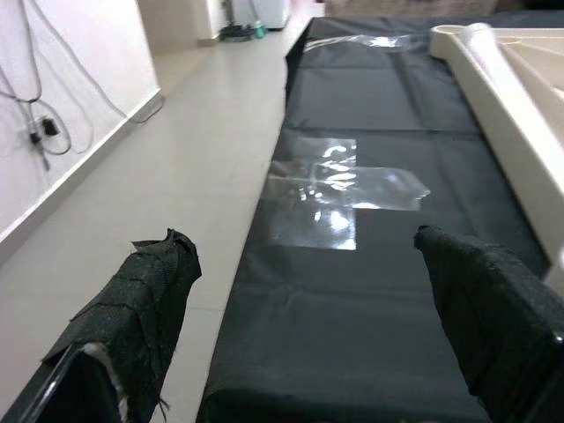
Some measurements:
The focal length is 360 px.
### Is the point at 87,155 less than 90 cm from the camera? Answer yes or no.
no

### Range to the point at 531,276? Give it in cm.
6.9

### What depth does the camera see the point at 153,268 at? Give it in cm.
7.8

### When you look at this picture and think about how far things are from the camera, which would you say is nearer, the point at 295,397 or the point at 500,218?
point at 295,397

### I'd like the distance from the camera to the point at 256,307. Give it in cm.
18.8

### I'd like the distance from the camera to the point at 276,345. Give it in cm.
17.2

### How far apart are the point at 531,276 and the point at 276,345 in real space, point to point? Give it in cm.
12.5

